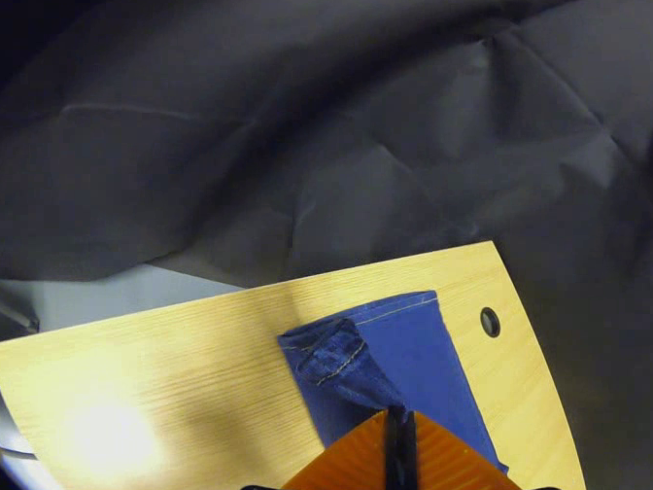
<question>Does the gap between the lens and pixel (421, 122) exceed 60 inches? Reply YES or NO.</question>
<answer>NO</answer>
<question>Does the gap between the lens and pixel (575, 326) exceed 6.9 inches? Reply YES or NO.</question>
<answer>YES</answer>
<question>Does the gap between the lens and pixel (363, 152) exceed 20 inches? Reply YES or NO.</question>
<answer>YES</answer>
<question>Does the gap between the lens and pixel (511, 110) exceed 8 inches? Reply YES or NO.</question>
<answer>YES</answer>
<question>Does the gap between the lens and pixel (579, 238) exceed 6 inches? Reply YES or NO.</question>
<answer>YES</answer>
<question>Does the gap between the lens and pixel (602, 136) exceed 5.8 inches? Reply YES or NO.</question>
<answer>YES</answer>
